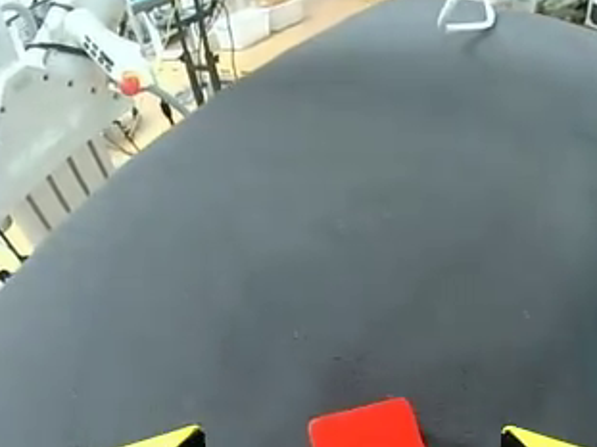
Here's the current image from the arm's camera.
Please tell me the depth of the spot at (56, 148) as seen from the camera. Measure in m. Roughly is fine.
0.47 m.

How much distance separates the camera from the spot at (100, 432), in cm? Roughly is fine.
14 cm.

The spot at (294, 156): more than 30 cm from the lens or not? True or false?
False.

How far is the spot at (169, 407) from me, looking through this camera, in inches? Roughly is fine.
6 in.

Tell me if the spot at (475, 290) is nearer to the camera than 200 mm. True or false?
True.

